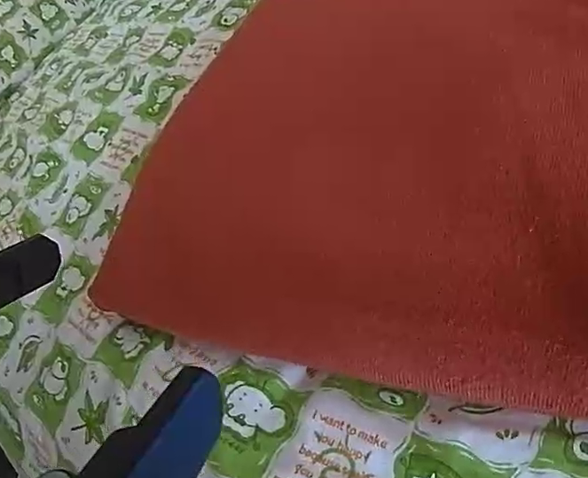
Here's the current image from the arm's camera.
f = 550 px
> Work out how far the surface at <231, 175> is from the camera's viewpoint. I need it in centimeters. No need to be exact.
24 centimeters
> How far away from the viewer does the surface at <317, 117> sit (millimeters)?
232 millimeters
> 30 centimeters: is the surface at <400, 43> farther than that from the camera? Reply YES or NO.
NO
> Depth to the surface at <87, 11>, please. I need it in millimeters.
604 millimeters
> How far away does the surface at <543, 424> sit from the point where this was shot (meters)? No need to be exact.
0.16 meters
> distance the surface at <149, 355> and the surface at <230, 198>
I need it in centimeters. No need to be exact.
8 centimeters
